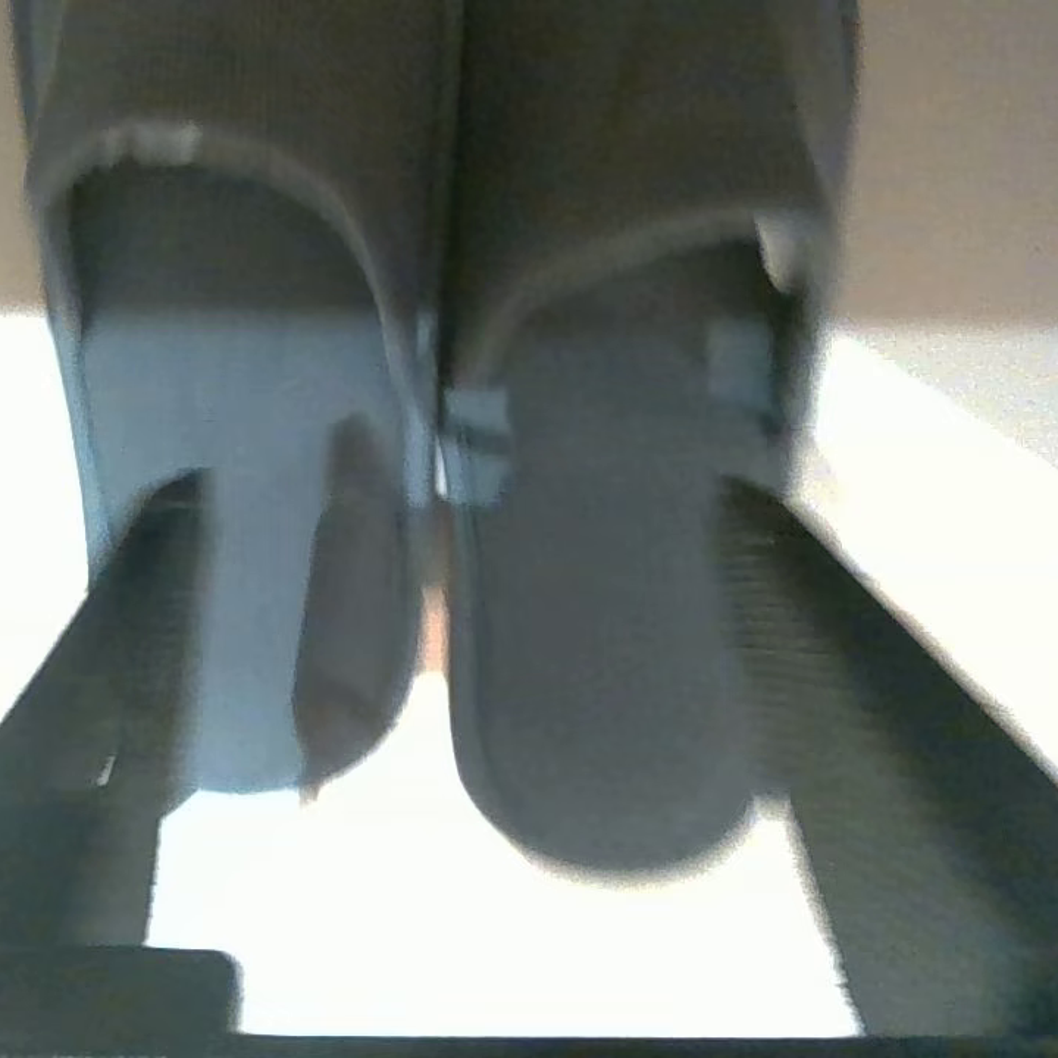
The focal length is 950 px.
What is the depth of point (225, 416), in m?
0.228
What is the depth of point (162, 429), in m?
0.227
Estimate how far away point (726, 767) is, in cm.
20.5
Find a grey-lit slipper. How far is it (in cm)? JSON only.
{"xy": [237, 303], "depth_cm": 22.6}
